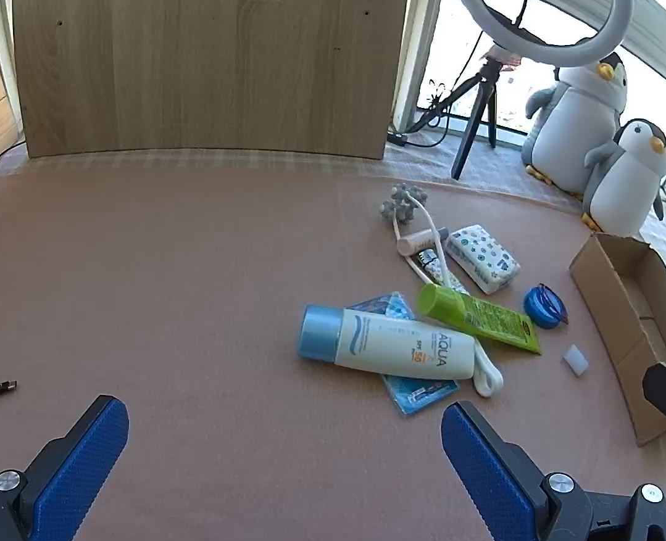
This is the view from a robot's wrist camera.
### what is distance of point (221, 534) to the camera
approx. 19.5 centimeters

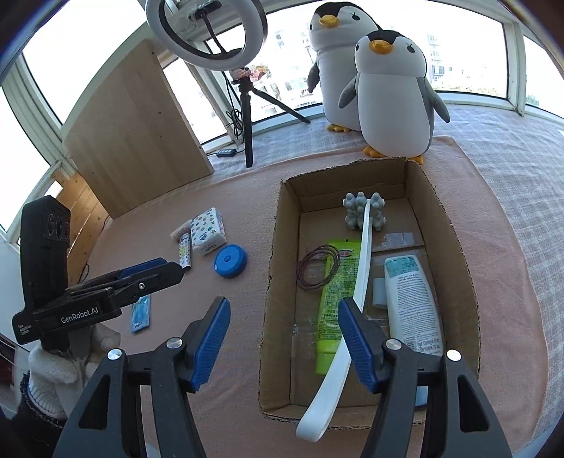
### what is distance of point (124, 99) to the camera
approx. 34.4 centimeters

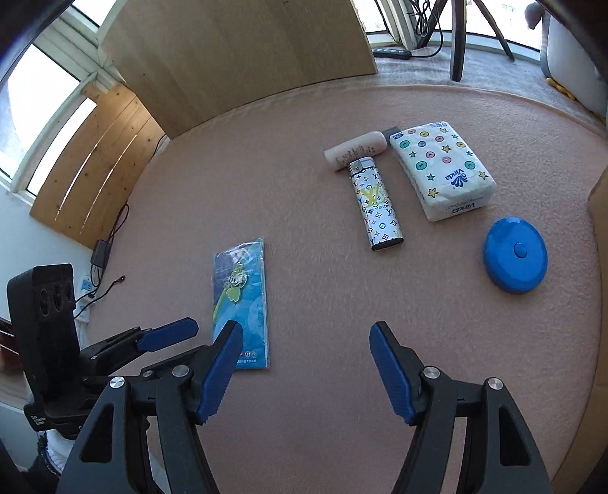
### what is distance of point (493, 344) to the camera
approx. 10.1 centimeters

